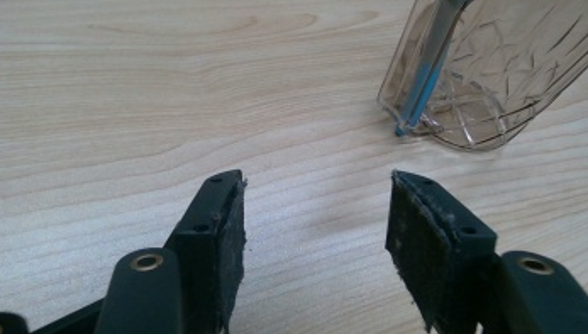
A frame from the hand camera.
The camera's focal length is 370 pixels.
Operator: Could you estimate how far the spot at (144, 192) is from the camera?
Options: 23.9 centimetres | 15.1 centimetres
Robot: 15.1 centimetres
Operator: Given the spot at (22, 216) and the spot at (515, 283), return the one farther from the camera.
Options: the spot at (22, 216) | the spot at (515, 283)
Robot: the spot at (22, 216)
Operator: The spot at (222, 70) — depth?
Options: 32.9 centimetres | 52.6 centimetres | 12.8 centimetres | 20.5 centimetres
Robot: 20.5 centimetres
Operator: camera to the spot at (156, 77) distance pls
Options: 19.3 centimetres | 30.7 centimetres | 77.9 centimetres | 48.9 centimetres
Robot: 19.3 centimetres
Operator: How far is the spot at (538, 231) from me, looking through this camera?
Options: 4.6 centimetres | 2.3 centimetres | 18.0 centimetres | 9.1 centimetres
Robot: 18.0 centimetres
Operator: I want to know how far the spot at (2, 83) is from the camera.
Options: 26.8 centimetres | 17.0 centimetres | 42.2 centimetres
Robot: 17.0 centimetres
